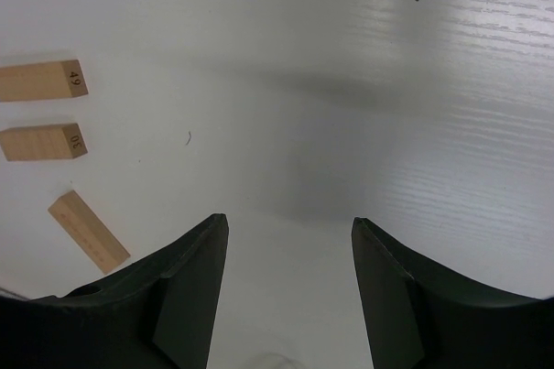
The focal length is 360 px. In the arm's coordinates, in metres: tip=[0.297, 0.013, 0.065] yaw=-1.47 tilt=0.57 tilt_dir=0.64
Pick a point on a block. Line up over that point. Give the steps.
Block: pixel (70, 209)
Going straight down, the gripper lands at: (330, 163)
Error right in the image ≈ -0.213 m
Error up in the image ≈ -0.058 m
Image right, in the arm's axes = (cos(yaw), sin(yaw)) = (cos(-1.47), sin(-1.47)) = (0.101, -0.995)
Image up, in the arm's axes = (-sin(yaw), cos(yaw)) = (0.995, 0.101)
Move = error right × image right + error up × image up = -0.213 × (0.101, -0.995) + (-0.058) × (0.995, 0.101) = (-0.079, 0.206) m
Goal = tip + move = (0.297, 0.013) + (-0.079, 0.206) = (0.218, 0.219) m
Length of the move = √((-0.079)² + 0.206²) = 0.221 m
Lined up already (within 0.02 m)? 0.221 ≥ 0.02, so no
